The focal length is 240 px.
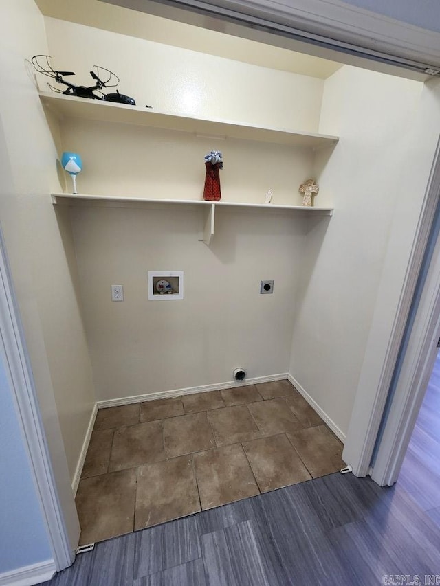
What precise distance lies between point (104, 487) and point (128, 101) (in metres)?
2.22

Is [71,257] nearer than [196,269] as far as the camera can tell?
Yes

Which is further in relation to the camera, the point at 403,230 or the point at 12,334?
the point at 403,230

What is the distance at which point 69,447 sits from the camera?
51.3 inches

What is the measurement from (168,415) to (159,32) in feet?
8.43

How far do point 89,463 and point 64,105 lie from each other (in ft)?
6.95

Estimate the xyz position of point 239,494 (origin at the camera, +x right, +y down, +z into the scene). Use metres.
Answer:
(0.11, 1.17, 1.37)

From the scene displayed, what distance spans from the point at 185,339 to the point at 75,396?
0.86 m

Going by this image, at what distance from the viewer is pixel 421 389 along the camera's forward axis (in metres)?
1.29

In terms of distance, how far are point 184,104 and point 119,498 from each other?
7.97 feet

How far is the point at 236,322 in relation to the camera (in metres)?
2.12

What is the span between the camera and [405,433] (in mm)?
1350

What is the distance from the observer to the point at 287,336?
232cm

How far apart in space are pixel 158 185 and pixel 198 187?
0.92 ft

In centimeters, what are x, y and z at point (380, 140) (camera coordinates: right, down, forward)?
(91, -87, 135)

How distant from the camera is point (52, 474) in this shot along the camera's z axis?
91 centimetres

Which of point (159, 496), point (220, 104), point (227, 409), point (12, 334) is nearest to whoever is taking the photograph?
point (12, 334)

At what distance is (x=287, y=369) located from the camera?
2436 mm

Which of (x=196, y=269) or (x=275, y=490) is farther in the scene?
(x=196, y=269)

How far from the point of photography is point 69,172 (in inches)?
53.7

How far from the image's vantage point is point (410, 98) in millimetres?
1191

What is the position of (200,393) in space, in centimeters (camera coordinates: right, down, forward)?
(-18, 93, 220)

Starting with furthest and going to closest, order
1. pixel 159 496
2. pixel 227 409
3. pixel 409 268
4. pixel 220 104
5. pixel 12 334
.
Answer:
pixel 227 409
pixel 220 104
pixel 159 496
pixel 409 268
pixel 12 334
